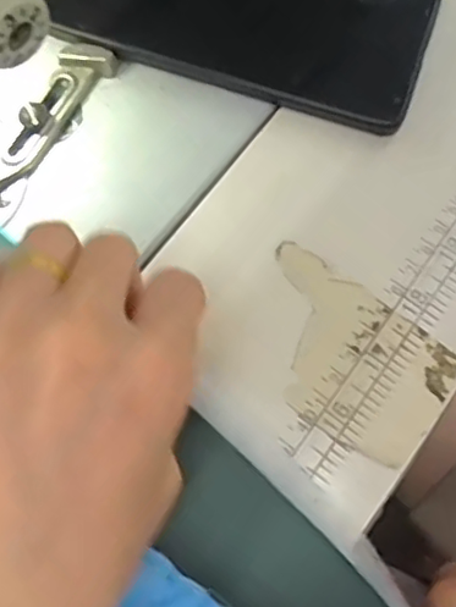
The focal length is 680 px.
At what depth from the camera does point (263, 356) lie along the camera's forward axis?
0.845 ft

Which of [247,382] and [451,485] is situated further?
[451,485]

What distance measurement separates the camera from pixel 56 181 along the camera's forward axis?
285 mm

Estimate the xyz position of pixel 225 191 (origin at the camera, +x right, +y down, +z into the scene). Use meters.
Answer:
(-0.001, -0.045, 0.272)

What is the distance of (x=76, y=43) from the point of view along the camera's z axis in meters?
0.283

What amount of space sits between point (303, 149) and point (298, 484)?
0.128 m

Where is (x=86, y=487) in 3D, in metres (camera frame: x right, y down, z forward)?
(-0.033, 0.043, 0.171)

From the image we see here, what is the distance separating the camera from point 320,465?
9.72 inches

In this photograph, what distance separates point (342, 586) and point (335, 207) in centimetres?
13.5

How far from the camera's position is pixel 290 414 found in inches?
9.92

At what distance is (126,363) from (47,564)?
4.7 centimetres

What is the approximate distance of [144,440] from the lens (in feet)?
0.592

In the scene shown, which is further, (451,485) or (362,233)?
(451,485)

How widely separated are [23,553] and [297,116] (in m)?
0.190

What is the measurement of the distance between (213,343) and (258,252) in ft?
0.129

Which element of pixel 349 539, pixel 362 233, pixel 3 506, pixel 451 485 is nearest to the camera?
pixel 3 506

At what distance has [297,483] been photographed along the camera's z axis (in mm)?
245

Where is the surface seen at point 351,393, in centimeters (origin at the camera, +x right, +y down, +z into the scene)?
(4.5, 3.3, 25.2)

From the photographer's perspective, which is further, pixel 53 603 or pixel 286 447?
pixel 286 447

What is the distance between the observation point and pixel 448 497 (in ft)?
1.357

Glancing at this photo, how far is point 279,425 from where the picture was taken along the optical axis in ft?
0.824

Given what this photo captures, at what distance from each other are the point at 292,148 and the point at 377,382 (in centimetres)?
9.8

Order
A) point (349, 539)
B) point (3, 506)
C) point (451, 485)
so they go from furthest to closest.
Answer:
point (451, 485) → point (349, 539) → point (3, 506)
